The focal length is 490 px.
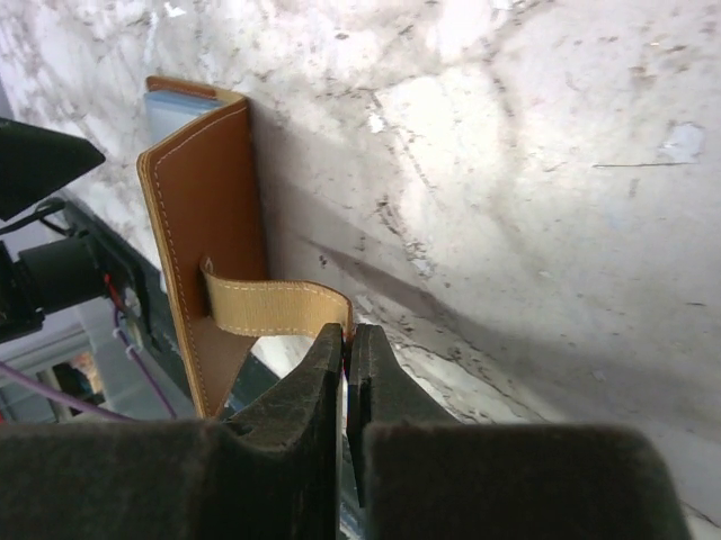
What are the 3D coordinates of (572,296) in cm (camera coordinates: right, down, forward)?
(5.2, 0.6, 11.7)

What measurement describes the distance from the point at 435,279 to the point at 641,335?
0.199 feet

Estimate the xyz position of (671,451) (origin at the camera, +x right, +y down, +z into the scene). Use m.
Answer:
(0.073, 0.043, 0.111)

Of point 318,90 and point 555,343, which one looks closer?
point 555,343

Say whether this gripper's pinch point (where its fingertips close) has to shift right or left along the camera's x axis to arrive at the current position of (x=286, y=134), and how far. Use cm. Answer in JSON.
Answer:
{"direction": "left", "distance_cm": 2.6}

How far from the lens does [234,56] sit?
19.2 centimetres

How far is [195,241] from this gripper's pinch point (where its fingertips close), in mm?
63

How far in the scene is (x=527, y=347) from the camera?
0.133 meters

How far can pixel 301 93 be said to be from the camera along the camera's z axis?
0.168 metres

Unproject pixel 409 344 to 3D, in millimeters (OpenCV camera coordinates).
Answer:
(17, 27, 173)

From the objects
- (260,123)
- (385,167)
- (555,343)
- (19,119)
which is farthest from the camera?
(19,119)

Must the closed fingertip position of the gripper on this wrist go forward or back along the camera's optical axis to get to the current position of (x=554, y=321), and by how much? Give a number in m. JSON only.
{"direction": "back", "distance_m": 0.026}

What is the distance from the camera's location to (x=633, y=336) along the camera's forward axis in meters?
0.109

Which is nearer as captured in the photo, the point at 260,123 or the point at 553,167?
the point at 553,167

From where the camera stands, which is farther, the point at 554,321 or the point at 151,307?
the point at 151,307

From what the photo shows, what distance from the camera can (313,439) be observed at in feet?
0.214

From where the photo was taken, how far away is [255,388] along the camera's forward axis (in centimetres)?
30.8

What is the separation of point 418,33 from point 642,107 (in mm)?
59

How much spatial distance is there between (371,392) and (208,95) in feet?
0.556

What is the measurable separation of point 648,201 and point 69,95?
1.381ft

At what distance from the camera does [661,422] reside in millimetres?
111

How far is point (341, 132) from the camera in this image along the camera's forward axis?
16.0cm

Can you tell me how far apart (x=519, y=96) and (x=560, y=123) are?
0.038 feet

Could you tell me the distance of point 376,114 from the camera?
14.5cm

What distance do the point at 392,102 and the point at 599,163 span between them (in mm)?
61

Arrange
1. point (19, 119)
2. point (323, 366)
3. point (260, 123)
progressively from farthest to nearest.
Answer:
point (19, 119)
point (260, 123)
point (323, 366)

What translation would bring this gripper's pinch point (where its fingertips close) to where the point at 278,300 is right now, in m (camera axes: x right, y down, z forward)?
(-0.025, -0.009, 0.015)
